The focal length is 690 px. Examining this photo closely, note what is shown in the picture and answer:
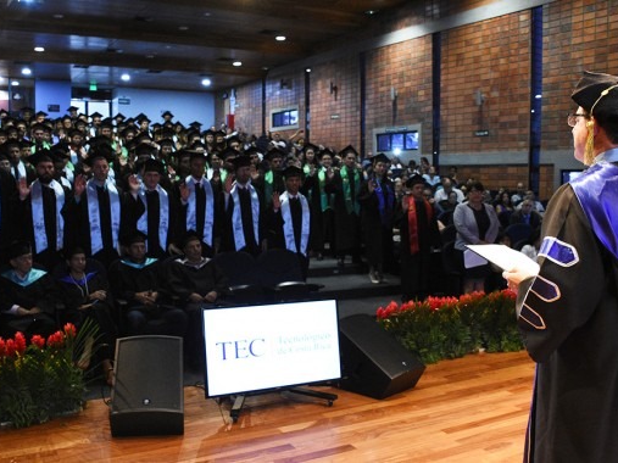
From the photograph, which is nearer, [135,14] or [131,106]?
[135,14]

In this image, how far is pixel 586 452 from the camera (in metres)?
1.69

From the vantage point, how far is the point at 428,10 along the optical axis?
14.0m

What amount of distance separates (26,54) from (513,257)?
1878 centimetres

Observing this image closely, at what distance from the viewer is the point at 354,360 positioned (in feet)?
14.6

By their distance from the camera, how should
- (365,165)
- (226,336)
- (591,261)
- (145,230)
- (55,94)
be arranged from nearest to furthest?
(591,261) → (226,336) → (145,230) → (365,165) → (55,94)

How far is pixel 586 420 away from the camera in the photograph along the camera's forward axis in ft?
5.50

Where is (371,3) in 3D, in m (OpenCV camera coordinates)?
(1.29, -4.75, 14.29)

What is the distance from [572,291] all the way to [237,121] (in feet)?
75.9

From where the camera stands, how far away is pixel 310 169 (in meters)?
9.22

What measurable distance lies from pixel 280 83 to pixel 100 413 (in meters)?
17.3

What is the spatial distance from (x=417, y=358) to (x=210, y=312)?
157 cm

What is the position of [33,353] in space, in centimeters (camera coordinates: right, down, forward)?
(-157, 70, 389)

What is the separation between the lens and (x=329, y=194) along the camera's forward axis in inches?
346

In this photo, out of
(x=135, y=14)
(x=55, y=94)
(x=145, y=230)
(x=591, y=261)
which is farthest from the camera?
(x=55, y=94)

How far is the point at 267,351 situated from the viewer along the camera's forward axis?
412 centimetres

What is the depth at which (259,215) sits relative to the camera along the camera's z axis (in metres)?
7.07

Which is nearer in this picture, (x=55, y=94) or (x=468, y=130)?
(x=468, y=130)

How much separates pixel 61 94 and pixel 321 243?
16.5 metres

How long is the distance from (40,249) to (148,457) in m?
3.20

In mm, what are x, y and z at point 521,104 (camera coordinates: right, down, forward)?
(3681, -2212, 11987)

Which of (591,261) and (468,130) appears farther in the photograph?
(468,130)

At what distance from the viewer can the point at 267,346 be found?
13.5 ft
